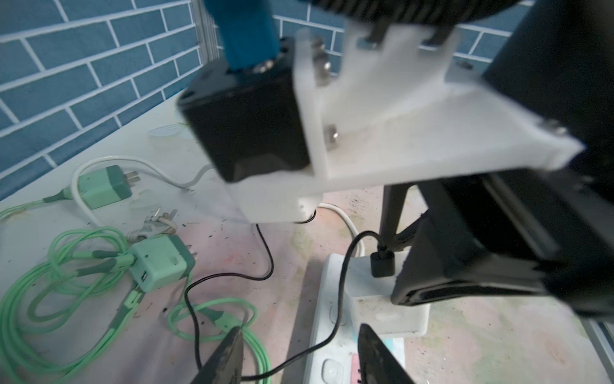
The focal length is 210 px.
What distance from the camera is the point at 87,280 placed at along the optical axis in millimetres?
223

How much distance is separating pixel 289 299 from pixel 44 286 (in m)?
0.247

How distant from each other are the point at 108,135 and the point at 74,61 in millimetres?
113

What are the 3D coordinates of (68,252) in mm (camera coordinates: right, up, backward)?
(-225, -38, -210)

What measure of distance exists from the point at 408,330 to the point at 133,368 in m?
0.225

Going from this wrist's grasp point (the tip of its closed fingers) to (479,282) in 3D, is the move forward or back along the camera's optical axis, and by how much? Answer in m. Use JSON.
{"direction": "back", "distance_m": 0.026}

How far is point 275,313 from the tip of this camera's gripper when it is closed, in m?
0.137

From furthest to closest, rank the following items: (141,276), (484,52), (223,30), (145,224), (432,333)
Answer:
(484,52) → (145,224) → (432,333) → (141,276) → (223,30)

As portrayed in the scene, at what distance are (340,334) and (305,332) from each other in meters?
0.042

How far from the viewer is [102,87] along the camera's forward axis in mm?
371

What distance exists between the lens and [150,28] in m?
0.423

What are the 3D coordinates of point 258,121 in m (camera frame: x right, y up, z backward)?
(-0.010, 0.020, -0.053)

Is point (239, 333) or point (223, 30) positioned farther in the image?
point (239, 333)

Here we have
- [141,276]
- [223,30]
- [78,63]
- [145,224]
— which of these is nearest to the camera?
[223,30]

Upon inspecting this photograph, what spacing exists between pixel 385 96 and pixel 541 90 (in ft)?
0.120

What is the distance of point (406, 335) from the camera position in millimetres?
152

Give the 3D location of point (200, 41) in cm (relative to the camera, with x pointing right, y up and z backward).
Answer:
(-24.9, 40.1, -54.7)

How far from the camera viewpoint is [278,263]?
0.838 feet

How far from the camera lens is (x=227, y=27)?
49 mm

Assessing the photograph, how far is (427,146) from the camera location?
0.055 meters

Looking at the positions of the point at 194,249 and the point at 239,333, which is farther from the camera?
the point at 194,249

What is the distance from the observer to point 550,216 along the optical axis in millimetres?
47

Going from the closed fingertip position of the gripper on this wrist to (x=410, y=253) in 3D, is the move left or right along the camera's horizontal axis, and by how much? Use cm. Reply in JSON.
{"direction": "right", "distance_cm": 5.1}

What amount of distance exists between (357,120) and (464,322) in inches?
10.94

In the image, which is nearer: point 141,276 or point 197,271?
point 141,276

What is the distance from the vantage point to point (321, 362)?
0.566ft

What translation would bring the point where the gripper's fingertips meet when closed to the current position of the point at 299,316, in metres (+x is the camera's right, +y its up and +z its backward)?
(0.001, -0.051, -0.128)
